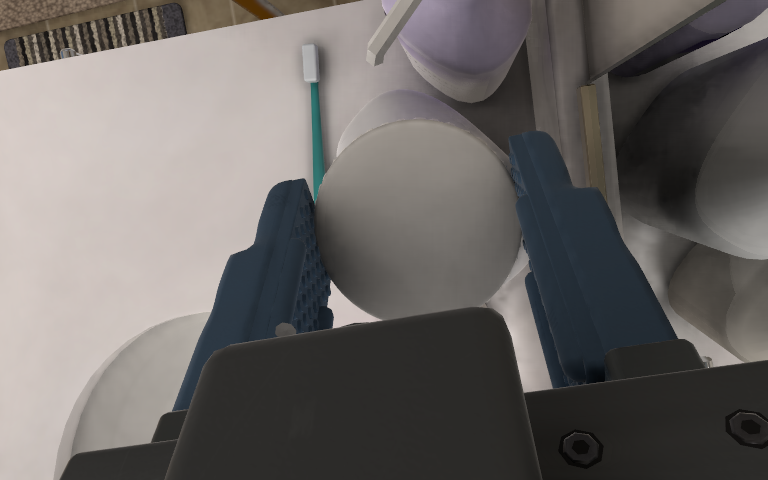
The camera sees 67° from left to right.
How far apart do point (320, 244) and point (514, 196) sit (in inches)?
2.01

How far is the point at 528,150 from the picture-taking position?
136mm

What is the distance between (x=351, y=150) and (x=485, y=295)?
0.050 m

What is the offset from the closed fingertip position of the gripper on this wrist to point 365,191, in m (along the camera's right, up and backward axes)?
(-0.013, 0.002, 0.009)

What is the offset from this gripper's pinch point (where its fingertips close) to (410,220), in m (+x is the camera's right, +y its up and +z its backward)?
(-0.002, -0.006, 0.010)

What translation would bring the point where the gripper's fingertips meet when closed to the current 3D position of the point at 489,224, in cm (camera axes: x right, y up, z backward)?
(1.8, -0.7, 1.3)

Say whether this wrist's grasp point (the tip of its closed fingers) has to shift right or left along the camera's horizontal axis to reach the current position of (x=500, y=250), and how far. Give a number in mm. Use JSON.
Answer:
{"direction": "right", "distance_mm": 21}

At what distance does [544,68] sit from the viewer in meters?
0.334

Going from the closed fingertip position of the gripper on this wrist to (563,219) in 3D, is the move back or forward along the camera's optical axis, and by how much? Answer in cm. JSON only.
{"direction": "back", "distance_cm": 4.5}

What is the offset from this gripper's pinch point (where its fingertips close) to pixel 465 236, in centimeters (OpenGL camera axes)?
(1.2, -1.0, 1.1)

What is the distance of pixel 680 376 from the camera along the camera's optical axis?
69 mm

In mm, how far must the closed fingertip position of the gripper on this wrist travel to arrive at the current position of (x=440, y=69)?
149

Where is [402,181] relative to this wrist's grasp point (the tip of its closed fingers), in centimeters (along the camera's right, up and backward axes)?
(-0.4, 0.4, 1.1)

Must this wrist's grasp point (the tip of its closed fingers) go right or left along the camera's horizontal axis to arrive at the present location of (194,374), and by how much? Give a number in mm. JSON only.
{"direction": "left", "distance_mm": 42}

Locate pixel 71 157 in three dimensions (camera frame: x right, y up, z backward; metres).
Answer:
(-0.249, 0.066, -0.460)

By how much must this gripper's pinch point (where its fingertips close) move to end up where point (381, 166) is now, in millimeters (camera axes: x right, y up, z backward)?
(-9, 8, 11)

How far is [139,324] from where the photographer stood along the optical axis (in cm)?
47.2

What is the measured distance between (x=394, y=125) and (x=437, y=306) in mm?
47

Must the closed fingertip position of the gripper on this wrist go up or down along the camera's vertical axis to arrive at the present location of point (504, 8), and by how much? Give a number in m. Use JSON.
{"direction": "up", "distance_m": 0.086}

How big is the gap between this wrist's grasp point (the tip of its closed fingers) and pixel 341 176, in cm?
2.2
